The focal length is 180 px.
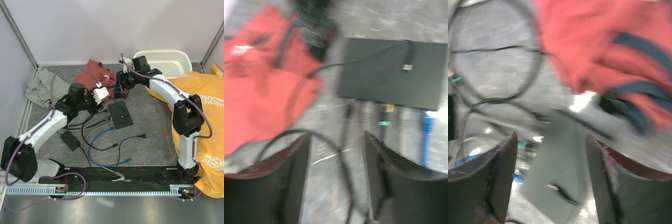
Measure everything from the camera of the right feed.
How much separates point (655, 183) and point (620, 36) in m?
0.232

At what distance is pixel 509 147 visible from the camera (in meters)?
0.122

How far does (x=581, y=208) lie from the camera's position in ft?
0.942

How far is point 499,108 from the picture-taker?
1.173ft

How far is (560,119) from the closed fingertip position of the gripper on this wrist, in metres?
0.125

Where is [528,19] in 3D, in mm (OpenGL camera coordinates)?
(-57, 165, -324)

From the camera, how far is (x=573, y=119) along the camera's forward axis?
266 millimetres

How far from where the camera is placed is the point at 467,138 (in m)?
0.398

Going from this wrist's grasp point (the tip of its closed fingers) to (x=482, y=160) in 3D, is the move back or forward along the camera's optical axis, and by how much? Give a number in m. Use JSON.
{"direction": "back", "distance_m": 0.059}

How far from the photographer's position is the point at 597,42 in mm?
249

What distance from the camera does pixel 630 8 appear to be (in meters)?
0.209

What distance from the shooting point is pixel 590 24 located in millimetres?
247

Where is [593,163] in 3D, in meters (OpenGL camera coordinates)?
(0.023, -0.035, -0.125)

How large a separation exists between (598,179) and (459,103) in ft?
1.295

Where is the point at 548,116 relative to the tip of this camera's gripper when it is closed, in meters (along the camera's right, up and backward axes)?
(-0.013, 0.013, -0.162)

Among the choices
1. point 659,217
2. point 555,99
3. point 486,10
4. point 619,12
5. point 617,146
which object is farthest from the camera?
point 486,10

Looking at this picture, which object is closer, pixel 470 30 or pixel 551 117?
pixel 551 117

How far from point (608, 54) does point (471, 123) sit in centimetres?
31.5

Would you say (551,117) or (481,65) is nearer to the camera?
(551,117)

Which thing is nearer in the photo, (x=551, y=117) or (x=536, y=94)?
(x=551, y=117)

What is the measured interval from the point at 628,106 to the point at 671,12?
0.119m

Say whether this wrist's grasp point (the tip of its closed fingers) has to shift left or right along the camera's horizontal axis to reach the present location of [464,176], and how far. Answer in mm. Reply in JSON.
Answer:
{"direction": "left", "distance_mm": 29}

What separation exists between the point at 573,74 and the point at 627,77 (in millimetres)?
76

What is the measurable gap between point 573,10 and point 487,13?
0.711ft

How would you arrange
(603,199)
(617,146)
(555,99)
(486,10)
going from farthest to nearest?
(486,10), (555,99), (617,146), (603,199)

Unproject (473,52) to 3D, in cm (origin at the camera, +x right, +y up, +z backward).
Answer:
(-18.6, 12.8, -38.7)

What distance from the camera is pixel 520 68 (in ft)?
1.093
